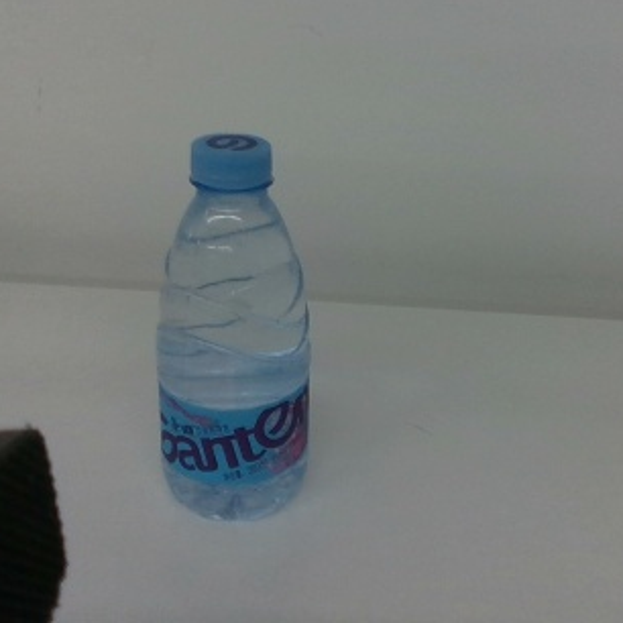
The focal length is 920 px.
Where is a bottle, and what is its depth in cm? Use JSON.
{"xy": [233, 308], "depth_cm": 36.2}
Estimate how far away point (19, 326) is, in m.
0.541
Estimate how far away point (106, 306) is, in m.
0.577
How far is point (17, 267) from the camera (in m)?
0.661
